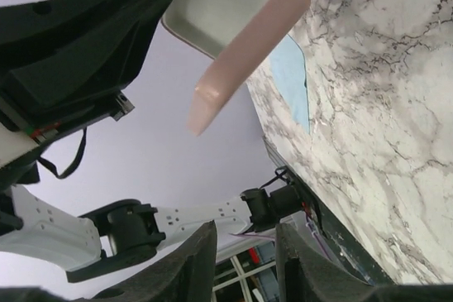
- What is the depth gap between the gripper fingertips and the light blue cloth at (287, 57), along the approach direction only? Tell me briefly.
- 30.9 cm from the fingertips.
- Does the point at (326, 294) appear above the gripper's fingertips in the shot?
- No.
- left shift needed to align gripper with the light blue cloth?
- no
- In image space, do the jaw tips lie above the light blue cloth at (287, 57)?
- No.
